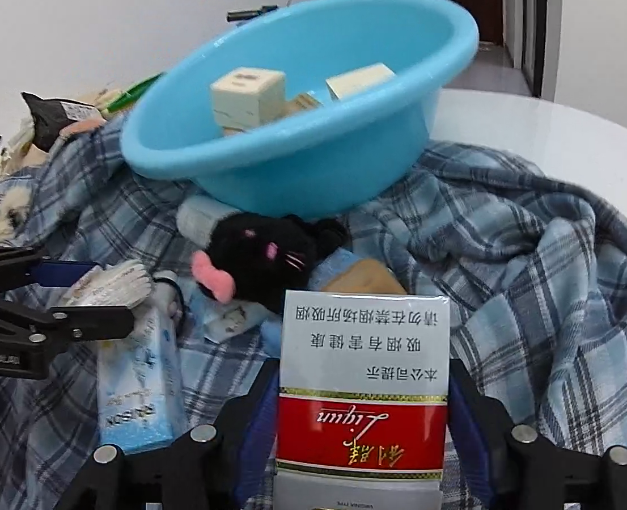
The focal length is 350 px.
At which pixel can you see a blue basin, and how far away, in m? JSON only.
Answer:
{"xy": [304, 163], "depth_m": 0.206}

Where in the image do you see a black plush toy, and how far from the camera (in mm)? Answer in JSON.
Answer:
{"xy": [259, 249], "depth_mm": 184}

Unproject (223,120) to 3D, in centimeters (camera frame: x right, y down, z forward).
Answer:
(-8.7, -12.5, 30.2)

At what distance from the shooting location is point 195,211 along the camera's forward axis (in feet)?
0.877

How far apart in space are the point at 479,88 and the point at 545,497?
2.818 meters

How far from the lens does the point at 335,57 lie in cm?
36.0

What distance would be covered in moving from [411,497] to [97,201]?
14.97 inches

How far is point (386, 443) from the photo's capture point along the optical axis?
9.3 cm

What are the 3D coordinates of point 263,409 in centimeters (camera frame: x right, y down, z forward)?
(-1.5, 4.3, 9.0)

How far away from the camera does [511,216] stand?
0.607 ft

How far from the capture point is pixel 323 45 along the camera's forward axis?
35.5 cm

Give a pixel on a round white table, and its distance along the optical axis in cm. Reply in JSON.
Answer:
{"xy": [615, 169], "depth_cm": 25.4}

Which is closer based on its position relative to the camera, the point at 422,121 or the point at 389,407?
the point at 389,407

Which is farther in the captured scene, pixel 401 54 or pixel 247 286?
pixel 401 54

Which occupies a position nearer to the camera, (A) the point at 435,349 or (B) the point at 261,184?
(A) the point at 435,349

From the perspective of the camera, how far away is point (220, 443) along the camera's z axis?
7.3cm

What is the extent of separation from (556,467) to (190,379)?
0.204 meters

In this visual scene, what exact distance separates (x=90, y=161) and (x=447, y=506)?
1.291ft

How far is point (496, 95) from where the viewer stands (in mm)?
404

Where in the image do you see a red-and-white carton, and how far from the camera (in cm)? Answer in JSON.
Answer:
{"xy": [361, 407], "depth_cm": 9.8}

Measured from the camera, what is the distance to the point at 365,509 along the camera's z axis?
8.7 cm

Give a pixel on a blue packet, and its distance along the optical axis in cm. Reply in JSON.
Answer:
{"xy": [140, 384], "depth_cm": 17.8}
